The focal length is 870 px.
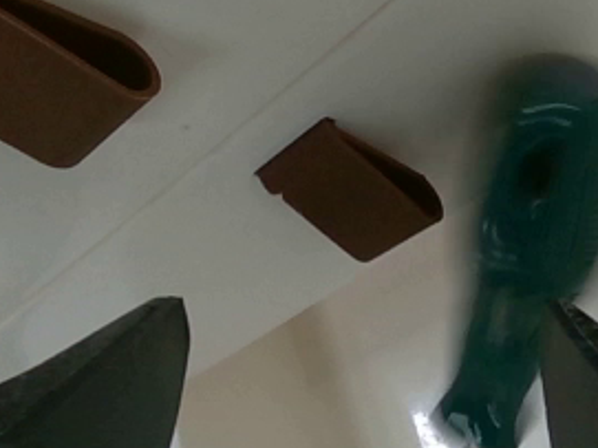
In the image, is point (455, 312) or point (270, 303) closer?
point (270, 303)

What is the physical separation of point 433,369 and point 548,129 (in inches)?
6.04

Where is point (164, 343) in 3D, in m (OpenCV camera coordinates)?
(-0.021, 0.019, 0.141)

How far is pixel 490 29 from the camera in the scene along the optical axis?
0.148 metres

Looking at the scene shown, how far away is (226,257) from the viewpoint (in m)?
0.197

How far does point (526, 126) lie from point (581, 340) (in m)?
0.057

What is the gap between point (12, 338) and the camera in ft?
0.678

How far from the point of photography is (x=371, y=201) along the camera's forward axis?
171 millimetres

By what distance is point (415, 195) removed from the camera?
17.6cm

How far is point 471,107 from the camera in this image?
0.167 m

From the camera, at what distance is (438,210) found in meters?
0.177

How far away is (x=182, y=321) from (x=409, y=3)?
0.219 ft

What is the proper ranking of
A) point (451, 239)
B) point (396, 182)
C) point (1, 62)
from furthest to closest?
1. point (451, 239)
2. point (396, 182)
3. point (1, 62)

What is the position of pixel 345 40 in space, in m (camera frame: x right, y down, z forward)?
(0.008, -0.030, 0.141)

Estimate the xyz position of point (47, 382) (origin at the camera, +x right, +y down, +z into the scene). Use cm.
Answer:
(-3.0, 1.9, 10.7)

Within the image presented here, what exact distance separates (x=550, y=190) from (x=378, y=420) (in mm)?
165

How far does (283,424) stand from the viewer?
0.296 metres

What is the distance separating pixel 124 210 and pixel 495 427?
0.090m

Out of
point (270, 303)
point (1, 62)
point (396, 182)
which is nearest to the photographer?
point (1, 62)

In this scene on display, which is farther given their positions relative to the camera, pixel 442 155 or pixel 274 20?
pixel 442 155

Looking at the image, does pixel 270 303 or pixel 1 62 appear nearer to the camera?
pixel 1 62

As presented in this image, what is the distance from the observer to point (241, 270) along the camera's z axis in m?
0.204

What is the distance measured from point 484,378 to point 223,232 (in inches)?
2.51
